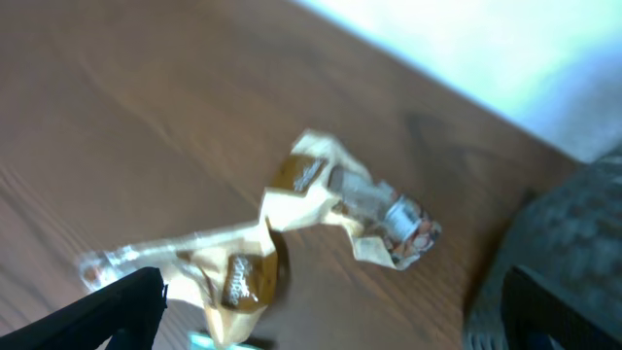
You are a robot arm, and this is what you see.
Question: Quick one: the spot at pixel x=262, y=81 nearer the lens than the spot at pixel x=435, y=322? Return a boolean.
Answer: False

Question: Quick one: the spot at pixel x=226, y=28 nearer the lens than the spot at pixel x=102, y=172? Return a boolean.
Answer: False

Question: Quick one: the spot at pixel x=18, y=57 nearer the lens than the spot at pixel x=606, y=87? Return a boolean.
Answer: False

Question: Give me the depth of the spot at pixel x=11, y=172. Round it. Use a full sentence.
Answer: The camera sees the spot at pixel x=11, y=172 at a depth of 16in.

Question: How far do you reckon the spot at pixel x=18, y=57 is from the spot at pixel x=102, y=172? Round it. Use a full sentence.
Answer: The distance of the spot at pixel x=18, y=57 from the spot at pixel x=102, y=172 is about 10in.

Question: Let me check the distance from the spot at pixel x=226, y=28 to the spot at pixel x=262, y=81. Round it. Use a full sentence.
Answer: Measured point to point, the spot at pixel x=226, y=28 and the spot at pixel x=262, y=81 are 5in apart.

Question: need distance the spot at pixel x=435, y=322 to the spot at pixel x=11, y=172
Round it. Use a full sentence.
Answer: As the crow flies, the spot at pixel x=435, y=322 to the spot at pixel x=11, y=172 is 23in.

